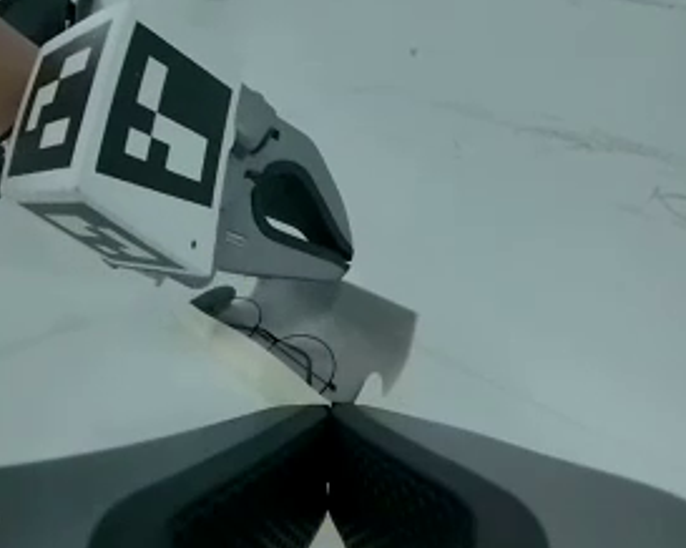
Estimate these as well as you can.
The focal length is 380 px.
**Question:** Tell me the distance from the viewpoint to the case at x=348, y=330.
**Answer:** about 378 millimetres

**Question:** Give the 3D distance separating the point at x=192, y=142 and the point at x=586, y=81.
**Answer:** about 258 millimetres

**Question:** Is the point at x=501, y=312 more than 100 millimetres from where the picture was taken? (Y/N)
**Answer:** Y

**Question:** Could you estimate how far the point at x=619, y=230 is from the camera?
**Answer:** about 230 millimetres

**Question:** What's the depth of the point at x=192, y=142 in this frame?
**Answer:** about 125 millimetres

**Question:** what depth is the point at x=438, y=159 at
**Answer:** about 294 millimetres

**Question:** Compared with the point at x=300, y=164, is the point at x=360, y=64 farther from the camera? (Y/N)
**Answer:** Y

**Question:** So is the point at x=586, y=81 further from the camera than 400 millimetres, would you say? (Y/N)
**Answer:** N

